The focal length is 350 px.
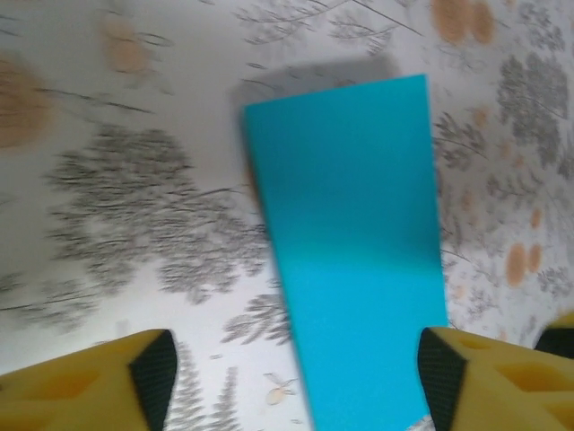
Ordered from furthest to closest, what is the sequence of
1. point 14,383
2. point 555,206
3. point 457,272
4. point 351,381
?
point 555,206, point 457,272, point 351,381, point 14,383

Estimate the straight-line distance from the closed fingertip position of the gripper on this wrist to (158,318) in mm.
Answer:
64

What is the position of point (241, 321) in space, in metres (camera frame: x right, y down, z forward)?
(-0.021, 0.046, 0.152)

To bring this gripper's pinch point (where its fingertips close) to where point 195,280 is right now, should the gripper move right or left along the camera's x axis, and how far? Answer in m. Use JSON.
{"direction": "left", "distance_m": 0.040}

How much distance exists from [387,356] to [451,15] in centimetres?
22.0

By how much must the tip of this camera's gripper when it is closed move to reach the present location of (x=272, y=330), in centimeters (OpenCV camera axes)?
(-1.0, 1.9, 6.8)

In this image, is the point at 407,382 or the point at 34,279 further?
the point at 407,382

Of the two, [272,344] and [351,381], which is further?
[351,381]

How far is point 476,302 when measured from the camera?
10.74 inches

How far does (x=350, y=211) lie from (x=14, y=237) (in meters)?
0.132

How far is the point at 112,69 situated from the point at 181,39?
2.9cm

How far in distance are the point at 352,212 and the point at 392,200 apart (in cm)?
2.7

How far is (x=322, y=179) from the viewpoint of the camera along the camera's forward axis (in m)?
0.162

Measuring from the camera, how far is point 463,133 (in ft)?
0.808

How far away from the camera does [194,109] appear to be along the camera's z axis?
0.441ft

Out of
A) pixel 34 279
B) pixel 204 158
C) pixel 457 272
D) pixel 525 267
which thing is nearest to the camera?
pixel 34 279

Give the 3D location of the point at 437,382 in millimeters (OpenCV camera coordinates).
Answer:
(35, 40, 84)

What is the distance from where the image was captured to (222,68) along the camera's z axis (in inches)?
5.52

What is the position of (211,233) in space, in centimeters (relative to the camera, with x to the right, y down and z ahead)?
(-3.2, 0.7, 14.2)

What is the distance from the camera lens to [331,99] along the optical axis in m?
0.161

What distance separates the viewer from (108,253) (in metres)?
0.120

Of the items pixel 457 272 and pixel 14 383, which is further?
pixel 457 272

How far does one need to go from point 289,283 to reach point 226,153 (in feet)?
0.211

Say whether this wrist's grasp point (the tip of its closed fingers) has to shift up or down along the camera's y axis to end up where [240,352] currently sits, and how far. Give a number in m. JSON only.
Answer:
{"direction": "down", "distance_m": 0.026}

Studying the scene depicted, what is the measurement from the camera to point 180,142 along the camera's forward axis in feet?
0.434

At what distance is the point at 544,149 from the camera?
0.333 m

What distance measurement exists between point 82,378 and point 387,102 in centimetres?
16.8
